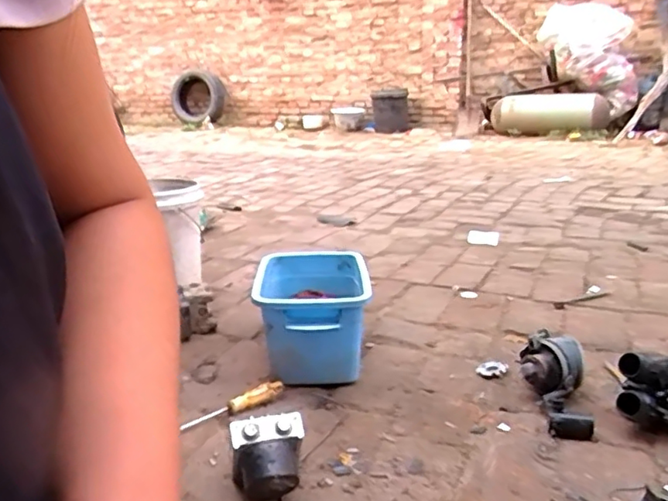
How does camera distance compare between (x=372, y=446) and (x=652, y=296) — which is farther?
(x=652, y=296)

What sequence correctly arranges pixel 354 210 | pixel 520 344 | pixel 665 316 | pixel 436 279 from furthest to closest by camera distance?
pixel 354 210, pixel 436 279, pixel 665 316, pixel 520 344

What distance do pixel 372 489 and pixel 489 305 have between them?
69.2cm

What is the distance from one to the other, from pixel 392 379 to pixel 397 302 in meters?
0.383

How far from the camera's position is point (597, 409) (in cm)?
87.6

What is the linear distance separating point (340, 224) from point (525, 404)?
128.5 cm

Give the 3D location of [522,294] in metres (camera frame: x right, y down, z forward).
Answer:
(0.450, 0.105, 1.384)

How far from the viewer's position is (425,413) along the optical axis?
2.907 feet

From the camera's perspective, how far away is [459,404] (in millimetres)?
906

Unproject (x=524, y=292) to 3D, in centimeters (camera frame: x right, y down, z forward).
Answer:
(45.7, 10.0, 138.9)

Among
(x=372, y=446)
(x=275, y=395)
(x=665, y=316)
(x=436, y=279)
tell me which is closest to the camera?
(x=372, y=446)

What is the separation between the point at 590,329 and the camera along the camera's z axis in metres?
1.169

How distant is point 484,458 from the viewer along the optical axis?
0.779 metres

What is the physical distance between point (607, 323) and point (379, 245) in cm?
83.5

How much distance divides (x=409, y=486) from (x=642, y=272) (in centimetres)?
114.2

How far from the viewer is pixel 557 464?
76.3cm

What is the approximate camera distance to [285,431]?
0.708 m

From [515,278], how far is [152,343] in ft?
4.364

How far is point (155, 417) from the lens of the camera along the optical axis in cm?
23.5

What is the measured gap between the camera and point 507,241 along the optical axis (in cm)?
192.8

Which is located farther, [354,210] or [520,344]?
[354,210]

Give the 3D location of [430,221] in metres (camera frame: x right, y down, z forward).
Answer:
(0.361, -0.110, 2.157)

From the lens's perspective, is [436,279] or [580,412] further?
[436,279]
